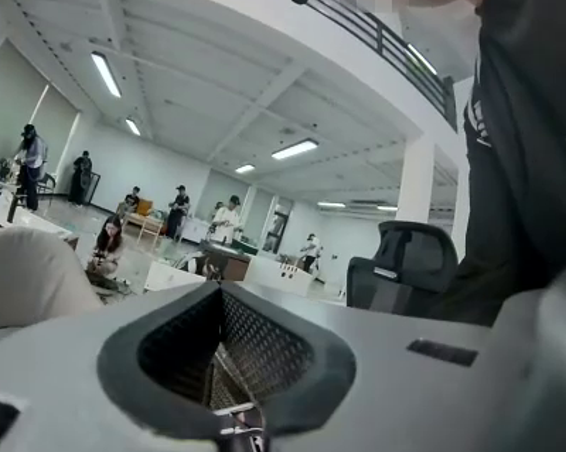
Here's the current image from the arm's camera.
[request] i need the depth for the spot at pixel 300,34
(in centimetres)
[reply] 123.6
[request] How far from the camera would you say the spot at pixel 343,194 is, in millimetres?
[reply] 4804
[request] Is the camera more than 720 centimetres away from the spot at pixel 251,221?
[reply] no
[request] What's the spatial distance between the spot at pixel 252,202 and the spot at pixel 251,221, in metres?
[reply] 0.410
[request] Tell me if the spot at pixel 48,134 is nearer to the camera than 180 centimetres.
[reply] no
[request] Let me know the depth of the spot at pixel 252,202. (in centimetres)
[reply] 470.1
